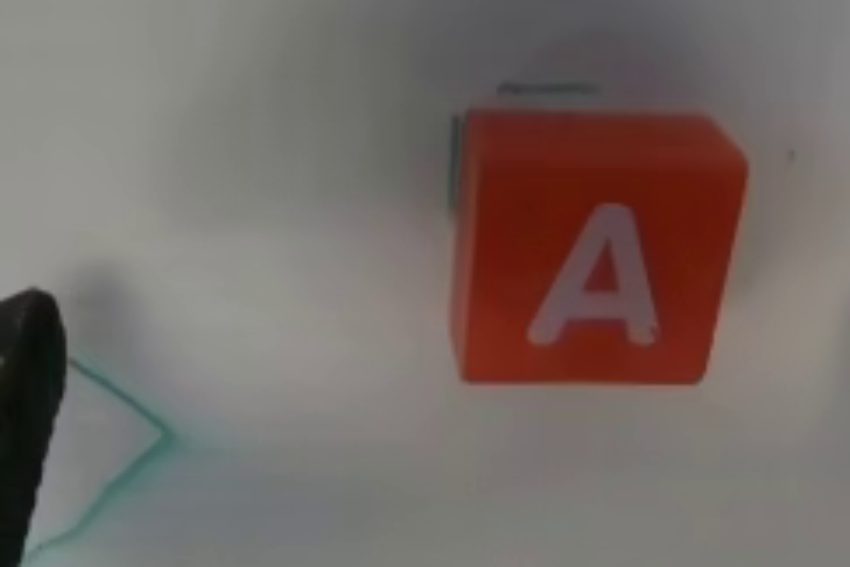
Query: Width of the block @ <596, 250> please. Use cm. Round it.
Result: 3 centimeters
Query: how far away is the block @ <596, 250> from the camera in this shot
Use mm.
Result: 125 millimeters
